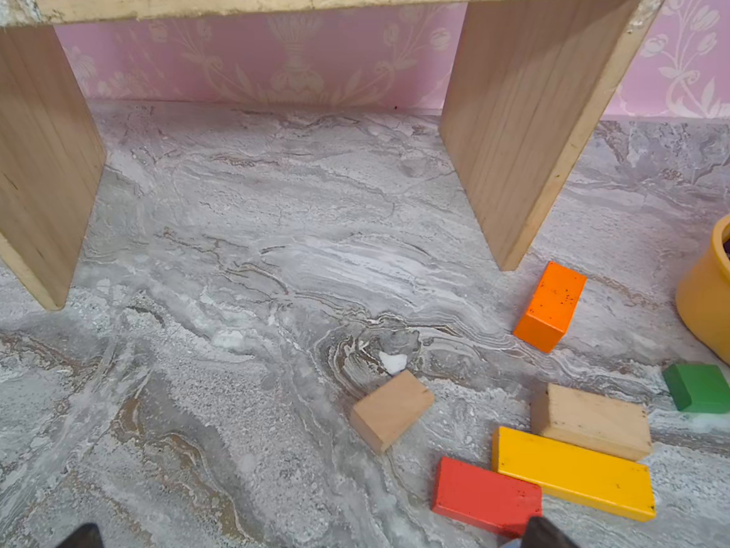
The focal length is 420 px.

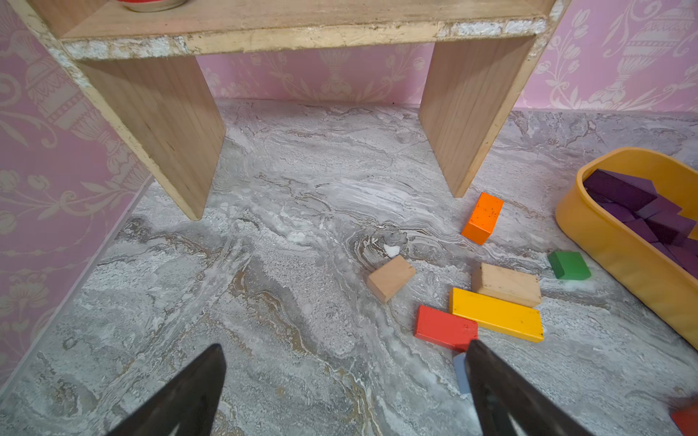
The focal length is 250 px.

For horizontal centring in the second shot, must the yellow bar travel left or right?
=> left
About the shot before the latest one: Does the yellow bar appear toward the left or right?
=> right
